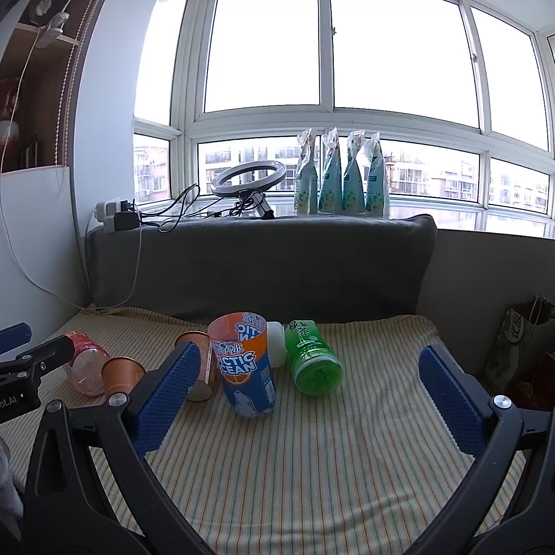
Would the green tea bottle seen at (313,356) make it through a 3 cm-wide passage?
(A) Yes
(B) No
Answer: B
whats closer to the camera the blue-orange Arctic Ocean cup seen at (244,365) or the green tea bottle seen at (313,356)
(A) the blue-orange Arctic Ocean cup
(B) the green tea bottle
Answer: A
